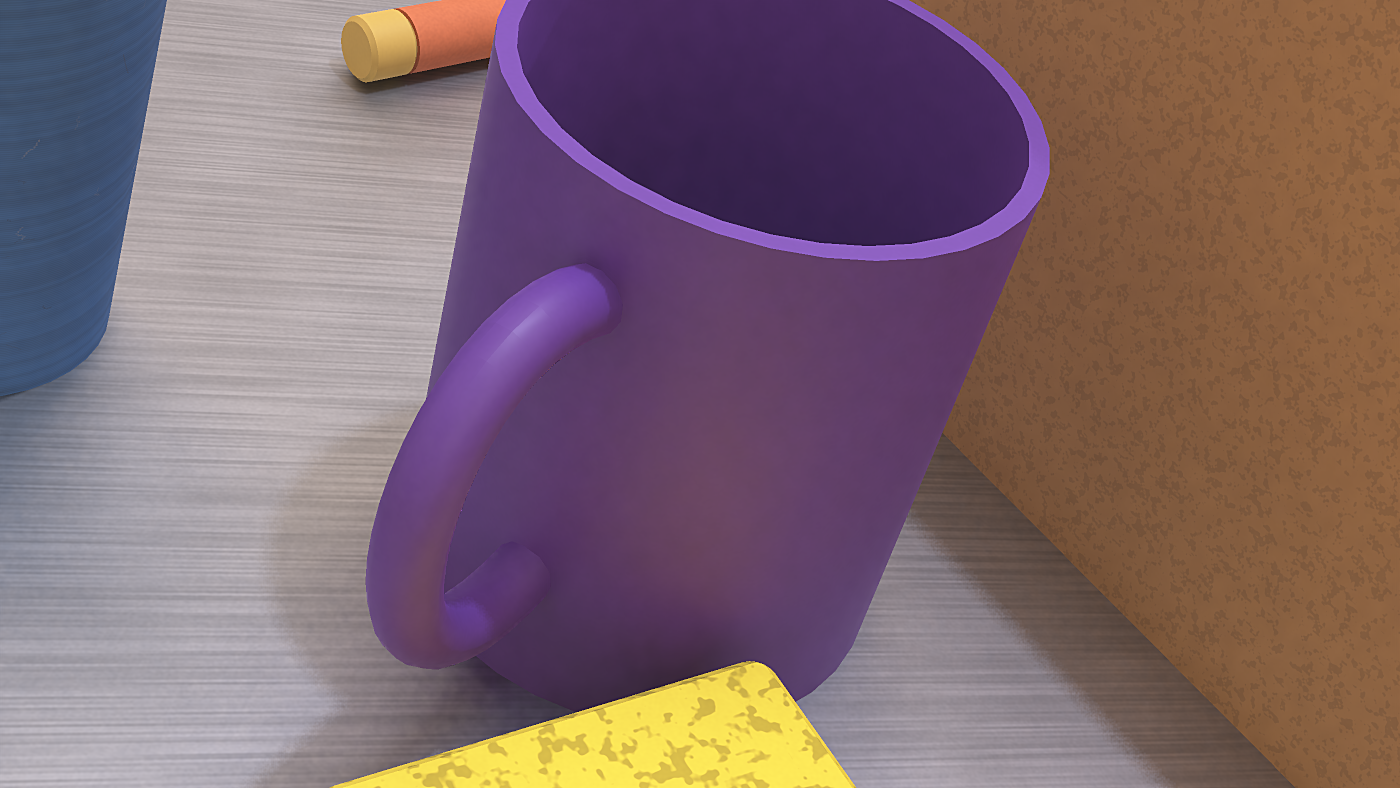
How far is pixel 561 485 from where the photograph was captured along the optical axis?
270mm

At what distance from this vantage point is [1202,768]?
1.039 ft

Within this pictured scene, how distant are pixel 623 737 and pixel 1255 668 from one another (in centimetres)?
11.8

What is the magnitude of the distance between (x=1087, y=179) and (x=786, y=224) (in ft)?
0.168

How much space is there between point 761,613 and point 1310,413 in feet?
0.301

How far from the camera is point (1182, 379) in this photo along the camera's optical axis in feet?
1.041

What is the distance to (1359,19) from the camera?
27.5 centimetres

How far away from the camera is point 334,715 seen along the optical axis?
28.4 centimetres

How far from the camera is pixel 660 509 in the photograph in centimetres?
26.7

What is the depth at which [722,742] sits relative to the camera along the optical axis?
10.44 inches

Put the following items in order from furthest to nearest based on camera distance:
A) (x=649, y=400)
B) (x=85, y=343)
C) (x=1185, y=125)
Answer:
1. (x=85, y=343)
2. (x=1185, y=125)
3. (x=649, y=400)

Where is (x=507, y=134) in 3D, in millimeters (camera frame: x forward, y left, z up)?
(253, 25, 34)

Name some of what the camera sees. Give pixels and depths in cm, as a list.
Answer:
- mug (697, 337): 24.7 cm

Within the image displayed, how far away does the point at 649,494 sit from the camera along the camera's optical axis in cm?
26.5

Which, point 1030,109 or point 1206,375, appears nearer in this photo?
point 1030,109

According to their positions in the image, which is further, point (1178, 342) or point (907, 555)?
point (907, 555)

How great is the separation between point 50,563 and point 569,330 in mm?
105

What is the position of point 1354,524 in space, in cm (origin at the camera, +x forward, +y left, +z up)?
(29.7, -10.1, -2.0)
